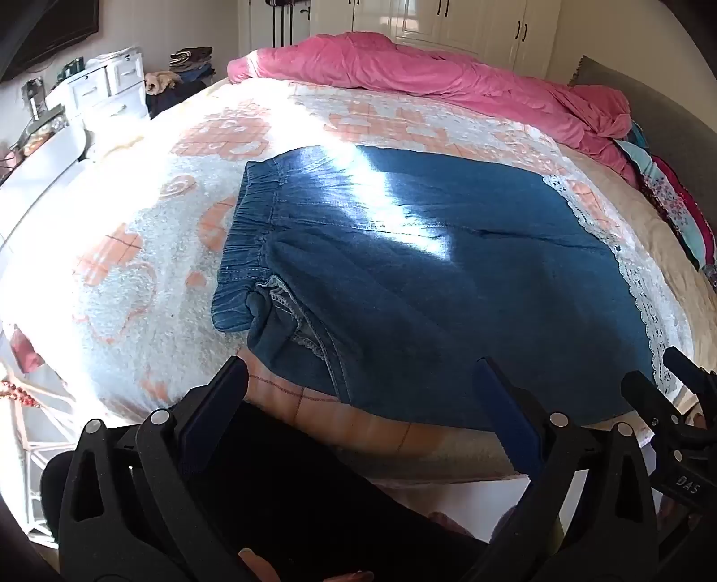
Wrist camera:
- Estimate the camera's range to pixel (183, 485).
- It's 1.5 inches away.
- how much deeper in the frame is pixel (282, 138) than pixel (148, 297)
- That's about 7.6 inches.
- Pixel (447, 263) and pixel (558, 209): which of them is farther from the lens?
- Pixel (558, 209), I'd say.
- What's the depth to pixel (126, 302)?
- It's roughly 7.1 inches from the lens.
